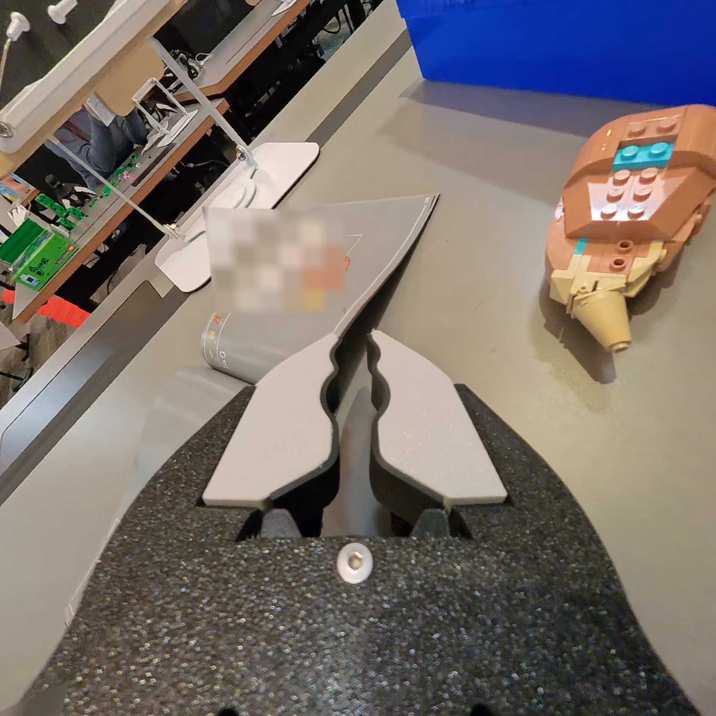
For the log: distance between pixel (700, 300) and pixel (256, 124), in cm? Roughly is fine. 234 centimeters
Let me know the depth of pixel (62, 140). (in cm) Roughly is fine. 142 centimeters
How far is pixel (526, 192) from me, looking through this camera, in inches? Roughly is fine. 7 inches
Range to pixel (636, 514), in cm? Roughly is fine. 10 centimeters
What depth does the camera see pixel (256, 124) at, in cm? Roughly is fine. 184 centimeters
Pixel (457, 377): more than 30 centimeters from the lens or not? No
